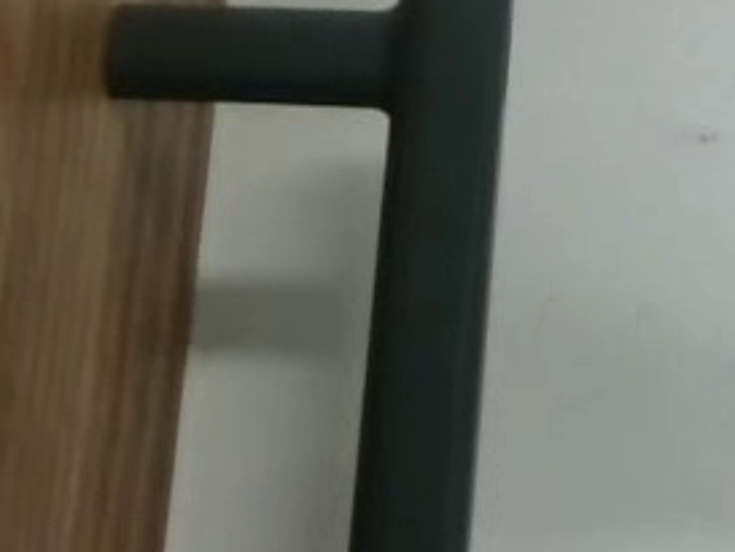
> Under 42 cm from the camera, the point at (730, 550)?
yes
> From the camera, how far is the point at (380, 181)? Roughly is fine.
29 cm
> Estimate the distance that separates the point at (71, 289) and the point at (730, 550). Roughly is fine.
12 cm
